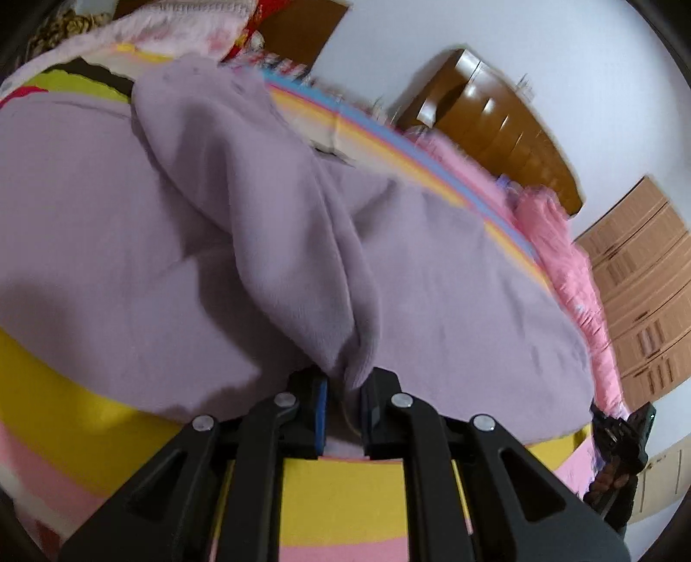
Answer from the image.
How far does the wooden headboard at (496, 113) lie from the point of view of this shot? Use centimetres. around 111.7 cm
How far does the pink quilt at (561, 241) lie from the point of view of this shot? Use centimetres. around 92.9 cm
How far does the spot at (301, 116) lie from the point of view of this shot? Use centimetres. around 27.4 cm
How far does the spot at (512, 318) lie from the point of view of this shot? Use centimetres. around 24.9 cm
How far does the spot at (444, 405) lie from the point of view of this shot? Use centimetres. around 14.3 cm
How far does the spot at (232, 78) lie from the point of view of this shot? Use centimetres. around 24.0 cm
